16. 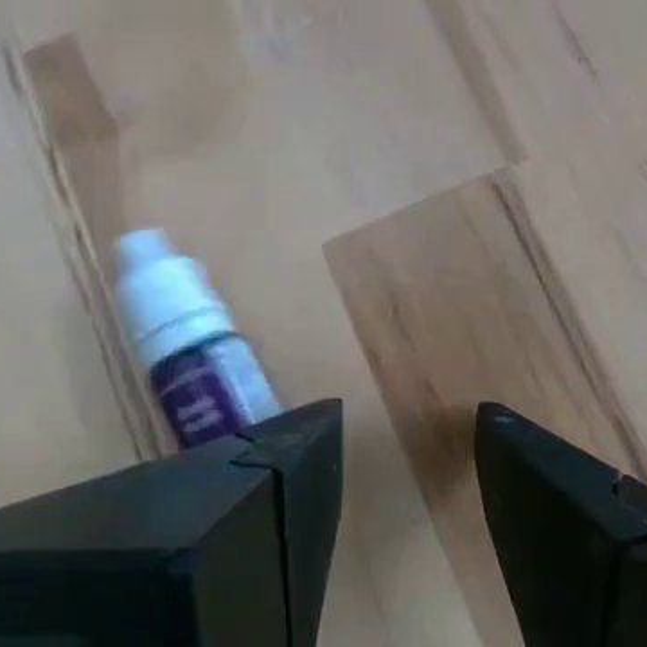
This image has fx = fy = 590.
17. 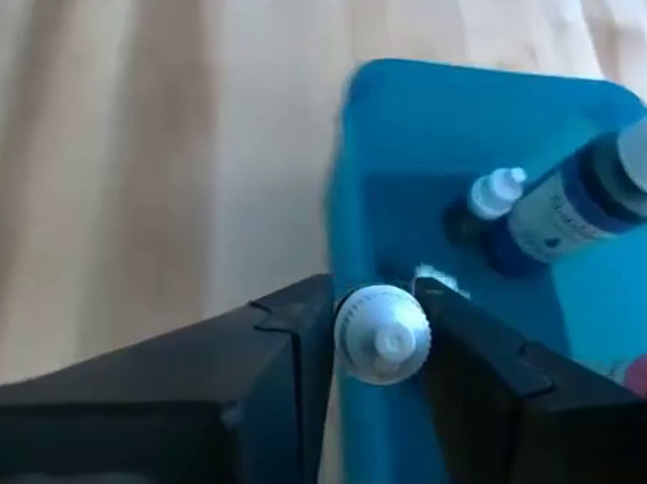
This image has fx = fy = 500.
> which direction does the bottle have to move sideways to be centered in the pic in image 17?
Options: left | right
left
